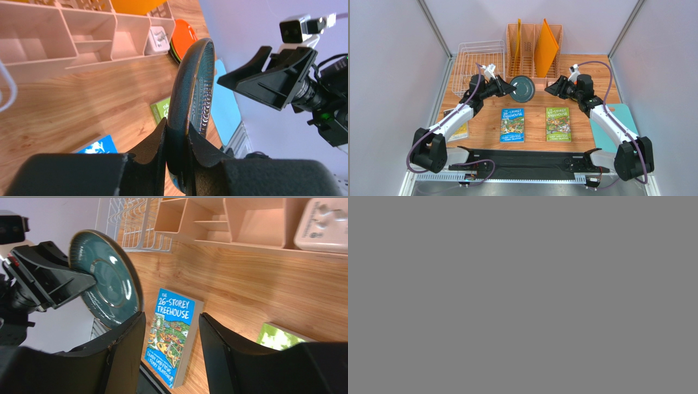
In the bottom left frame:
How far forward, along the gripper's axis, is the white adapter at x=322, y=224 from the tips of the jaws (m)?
Around 0.093 m
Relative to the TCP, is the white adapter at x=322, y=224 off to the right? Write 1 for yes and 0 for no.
1
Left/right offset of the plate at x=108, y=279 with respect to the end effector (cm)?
Left: 8.1 cm
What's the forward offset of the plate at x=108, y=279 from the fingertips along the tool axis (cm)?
Around 7.7 cm
